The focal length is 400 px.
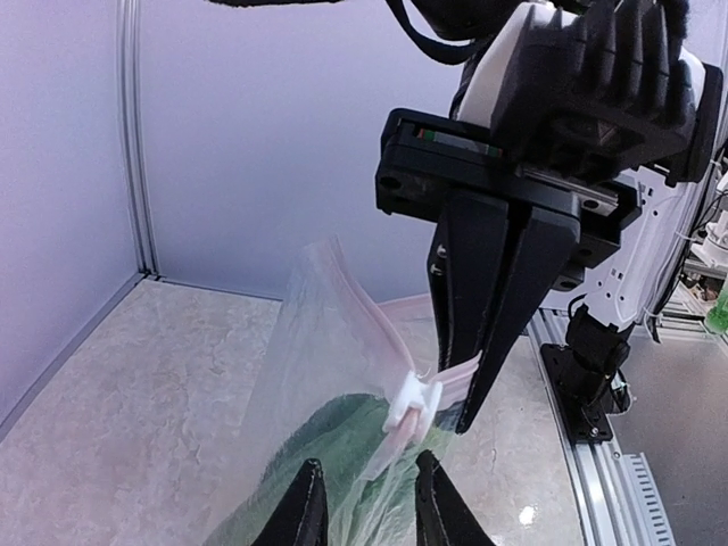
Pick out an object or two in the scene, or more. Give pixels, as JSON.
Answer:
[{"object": "pink zipper strip", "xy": [393, 329]}, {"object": "slider", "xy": [412, 400]}]

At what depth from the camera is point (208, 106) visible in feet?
1.92

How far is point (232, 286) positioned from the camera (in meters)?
0.75

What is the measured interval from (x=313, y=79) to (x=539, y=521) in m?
0.65

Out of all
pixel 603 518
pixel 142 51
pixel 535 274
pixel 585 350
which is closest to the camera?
pixel 535 274

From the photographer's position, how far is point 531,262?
11.7 cm

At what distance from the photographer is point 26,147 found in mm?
381

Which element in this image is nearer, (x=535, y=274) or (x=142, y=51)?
(x=535, y=274)

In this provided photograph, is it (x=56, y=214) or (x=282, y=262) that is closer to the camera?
(x=56, y=214)

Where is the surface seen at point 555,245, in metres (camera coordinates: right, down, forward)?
(0.060, -0.009, 0.116)

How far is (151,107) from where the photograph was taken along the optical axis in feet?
1.93

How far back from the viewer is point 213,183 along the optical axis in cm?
65.0

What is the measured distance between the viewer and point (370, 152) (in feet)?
1.98

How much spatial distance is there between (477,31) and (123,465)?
0.49m

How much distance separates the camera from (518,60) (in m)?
0.06

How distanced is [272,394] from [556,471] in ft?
1.20

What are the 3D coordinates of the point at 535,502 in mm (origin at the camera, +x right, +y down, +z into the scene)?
(190, 256, 372)

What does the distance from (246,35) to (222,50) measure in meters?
0.05
